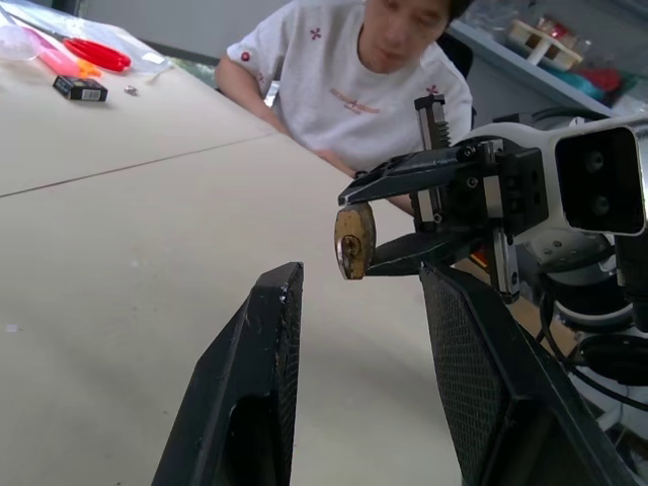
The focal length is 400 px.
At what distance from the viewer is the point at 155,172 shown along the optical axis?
1.284ft

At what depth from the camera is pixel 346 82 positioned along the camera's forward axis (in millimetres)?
815

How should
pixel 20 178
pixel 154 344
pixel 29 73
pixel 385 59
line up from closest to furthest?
pixel 154 344
pixel 20 178
pixel 29 73
pixel 385 59

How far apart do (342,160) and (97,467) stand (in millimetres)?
726

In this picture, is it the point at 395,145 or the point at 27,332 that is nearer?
the point at 27,332

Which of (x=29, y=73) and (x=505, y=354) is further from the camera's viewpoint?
(x=29, y=73)

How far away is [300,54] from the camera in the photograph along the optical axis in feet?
2.66

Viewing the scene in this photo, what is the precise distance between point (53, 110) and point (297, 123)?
522mm

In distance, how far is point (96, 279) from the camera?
0.24 meters

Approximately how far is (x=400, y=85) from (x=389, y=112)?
5.7cm

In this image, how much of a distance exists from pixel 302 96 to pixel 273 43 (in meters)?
0.12

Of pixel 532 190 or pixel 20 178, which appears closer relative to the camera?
pixel 532 190

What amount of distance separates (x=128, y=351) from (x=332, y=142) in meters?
0.69

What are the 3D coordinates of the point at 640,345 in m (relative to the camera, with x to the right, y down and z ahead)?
(0.233, 0.074, 0.290)

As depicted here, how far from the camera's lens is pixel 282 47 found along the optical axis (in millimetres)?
812

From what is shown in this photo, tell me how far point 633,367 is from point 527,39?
1.27 m

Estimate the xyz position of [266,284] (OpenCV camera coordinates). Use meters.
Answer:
(-0.012, 0.008, 0.081)

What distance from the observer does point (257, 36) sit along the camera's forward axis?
82.1 cm

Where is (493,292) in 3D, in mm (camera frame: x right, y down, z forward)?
(33, 9, 78)

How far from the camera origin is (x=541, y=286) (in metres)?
0.30

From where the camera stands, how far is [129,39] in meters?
0.76

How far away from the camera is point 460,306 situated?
0.245 feet

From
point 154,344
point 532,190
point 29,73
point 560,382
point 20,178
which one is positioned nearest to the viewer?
point 560,382
